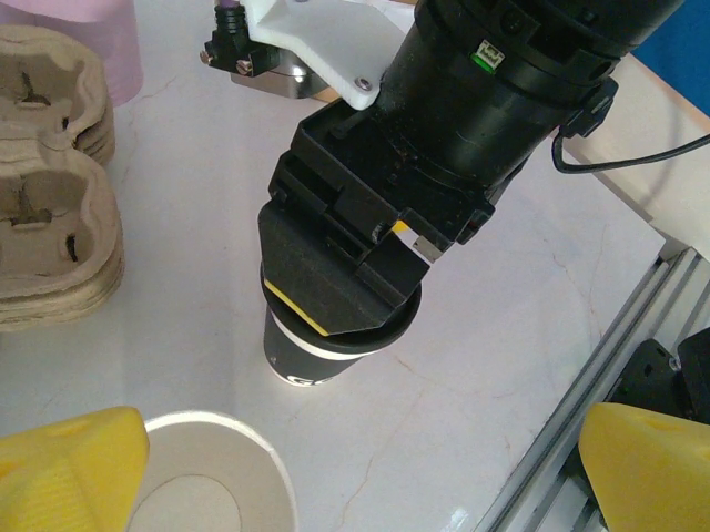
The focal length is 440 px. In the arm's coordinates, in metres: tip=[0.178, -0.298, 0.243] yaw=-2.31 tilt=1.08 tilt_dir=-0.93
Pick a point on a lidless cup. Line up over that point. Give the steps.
Lidless cup: pixel (211, 482)
Where the gripper would land: (275, 493)
Offset right in the picture ≈ -0.024 m
Offset up in the picture ≈ 0.016 m
Picture right, in the arm's axes = (cos(yaw), sin(yaw)) = (cos(-2.31), sin(-2.31)) = (-0.674, -0.739)
Picture up, in the arm's axes = (-sin(yaw), cos(yaw)) = (0.739, -0.674)
Move = offset right × picture right + offset up × picture up = -0.024 × (-0.674, -0.739) + 0.016 × (0.739, -0.674) = (0.028, 0.007) m
Target = tip + move = (0.178, -0.298) + (0.028, 0.007) = (0.206, -0.291) m
Length of the move = √(0.028² + 0.007²) = 0.029 m
Lined up already (within 0.02 m)? 0.029 ≥ 0.02, so no
